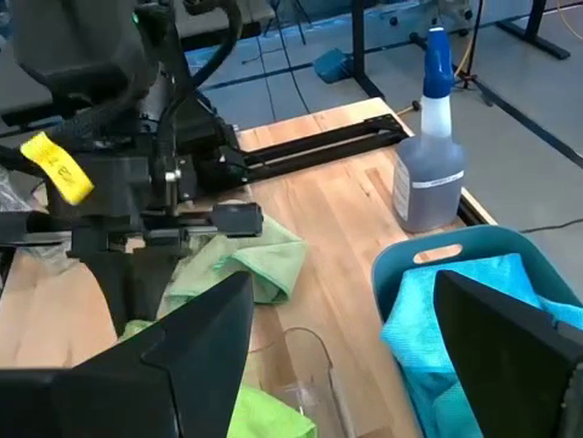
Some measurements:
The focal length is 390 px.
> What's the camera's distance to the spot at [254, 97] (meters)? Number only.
2.824
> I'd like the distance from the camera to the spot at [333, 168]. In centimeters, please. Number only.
75.9
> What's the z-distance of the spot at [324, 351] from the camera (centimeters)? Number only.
49.7
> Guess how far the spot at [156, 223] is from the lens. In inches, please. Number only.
10.9
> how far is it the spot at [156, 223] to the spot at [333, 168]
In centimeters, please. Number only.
52.3
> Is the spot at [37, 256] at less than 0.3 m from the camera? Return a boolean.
False
